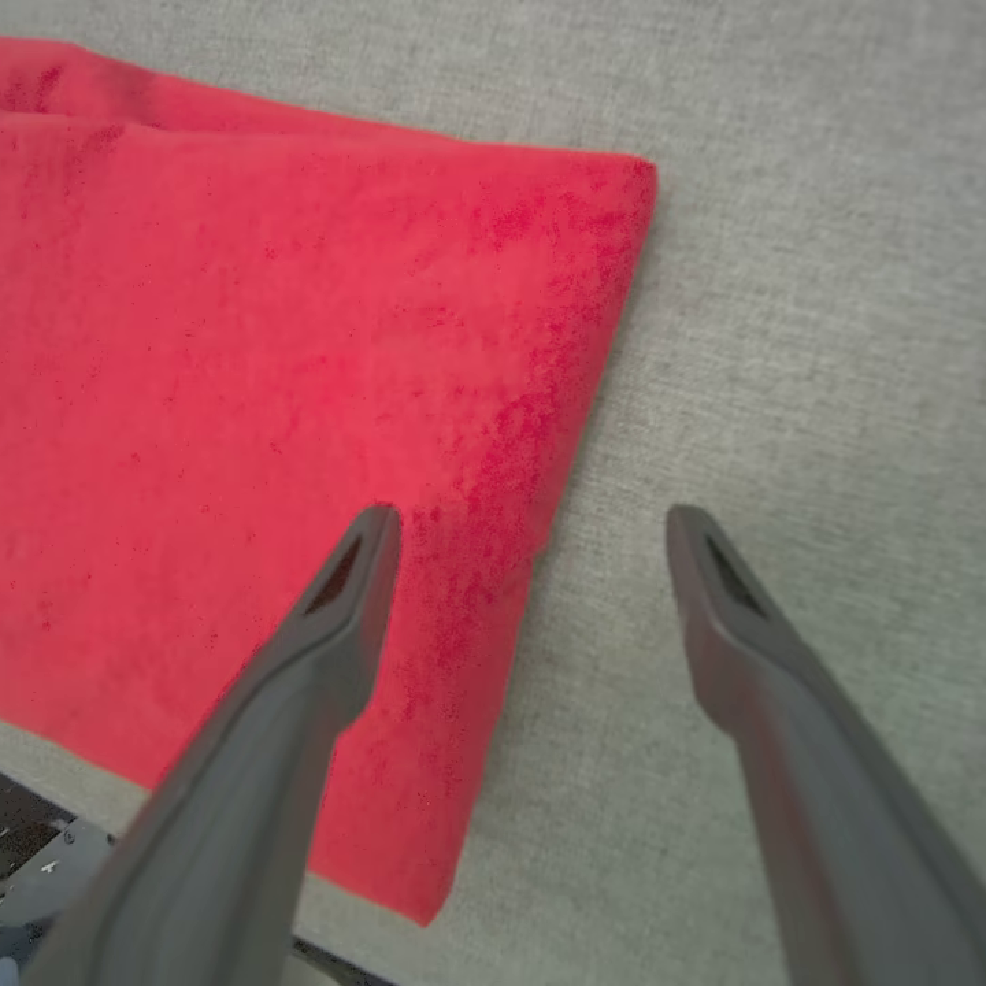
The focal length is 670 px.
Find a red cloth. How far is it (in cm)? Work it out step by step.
Pixel: (102, 344)
Endpoints: (13, 723), (204, 85)
Apparent size = sqrt((204 - 13)^2 + (723 - 85)^2) = 666 px
Actual size ≈ 15.4 cm
Distance = focal length * actual size / apparent size = 670 * 15.4 / 666 = 15.5 cm
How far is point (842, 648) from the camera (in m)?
0.131
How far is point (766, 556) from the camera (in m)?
0.134
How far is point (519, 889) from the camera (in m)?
0.146
